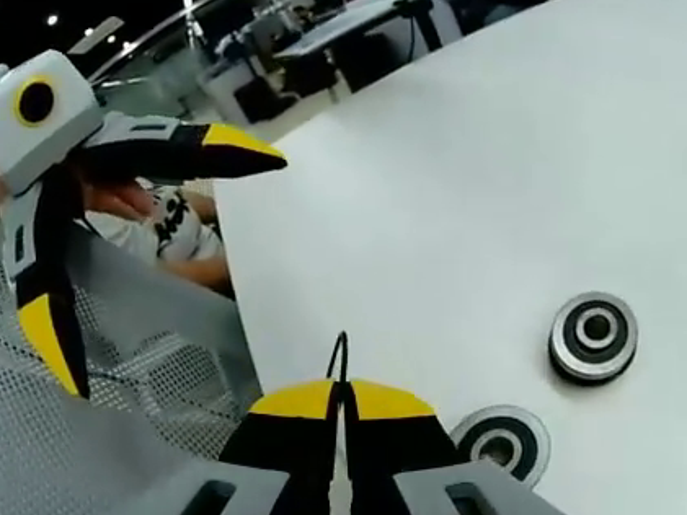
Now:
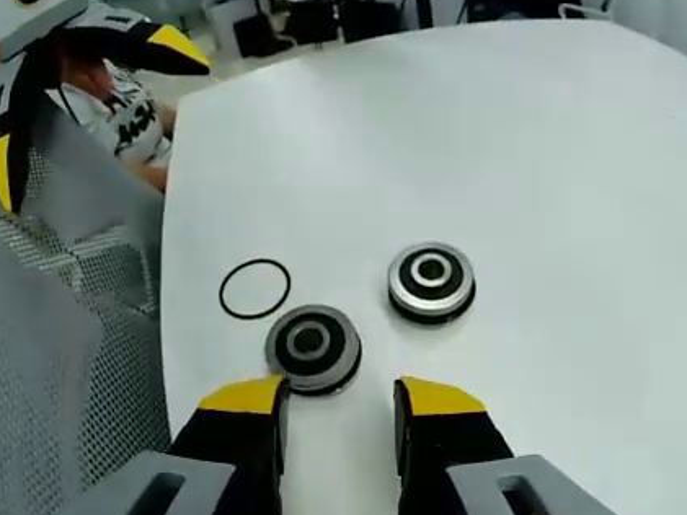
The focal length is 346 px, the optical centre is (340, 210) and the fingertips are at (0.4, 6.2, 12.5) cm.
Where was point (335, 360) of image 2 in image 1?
[531, 466]
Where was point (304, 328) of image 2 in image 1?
[489, 438]
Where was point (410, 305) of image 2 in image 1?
[583, 373]
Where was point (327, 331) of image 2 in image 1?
[514, 436]
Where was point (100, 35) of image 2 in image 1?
[132, 148]
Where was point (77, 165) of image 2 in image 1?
[125, 290]
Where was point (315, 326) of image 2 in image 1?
[501, 434]
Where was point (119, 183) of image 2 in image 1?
[179, 299]
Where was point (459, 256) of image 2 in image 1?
[615, 302]
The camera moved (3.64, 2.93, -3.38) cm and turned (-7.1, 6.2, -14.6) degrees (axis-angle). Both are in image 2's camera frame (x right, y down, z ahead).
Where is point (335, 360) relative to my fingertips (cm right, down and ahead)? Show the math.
Same point in image 1: (531, 466)
Lens distortion: too large to triangulate
Depth ~ 13.5 cm
Right of the camera ~ -0.2 cm
Down from the camera ~ 6.3 cm
Offset = (right, down, depth) - fingertips = (-0.2, 6.3, 13.5) - (0.4, 6.2, 12.5) = (-0.6, 0.1, 1.0) cm
Is that point where the fingertips would close? maybe
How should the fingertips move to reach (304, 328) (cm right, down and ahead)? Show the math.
Same point in image 1: (489, 438)
Lens distortion: too large to triangulate
Depth ~ 14.8 cm
Right of the camera ~ -1.6 cm
Down from the camera ~ 5.3 cm
Offset = (right, down, depth) - fingertips = (-1.6, 5.3, 14.8) - (0.4, 6.2, 12.5) = (-2.0, -0.9, 2.3) cm
Is that point where the fingertips would close? no
